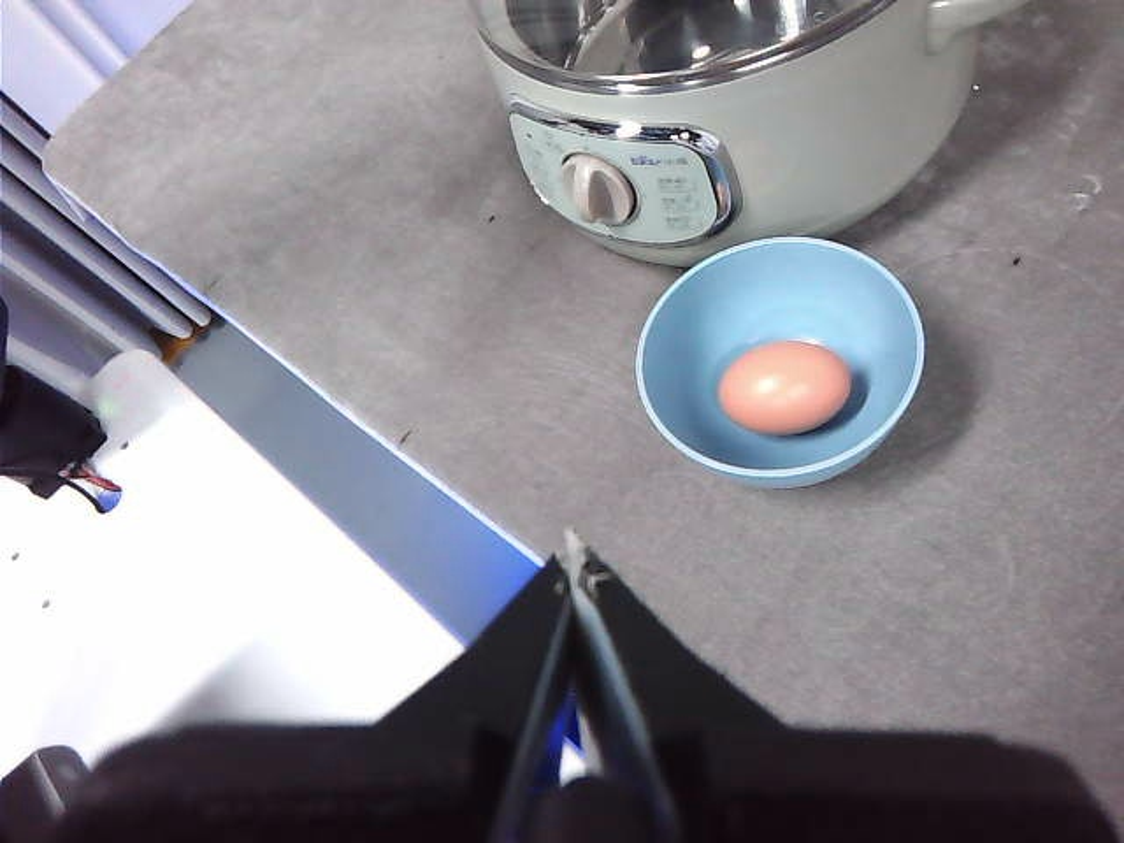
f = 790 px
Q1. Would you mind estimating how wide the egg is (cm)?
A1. roughly 6 cm

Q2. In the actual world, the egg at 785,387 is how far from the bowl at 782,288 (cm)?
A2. roughly 6 cm

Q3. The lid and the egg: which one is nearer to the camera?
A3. the egg

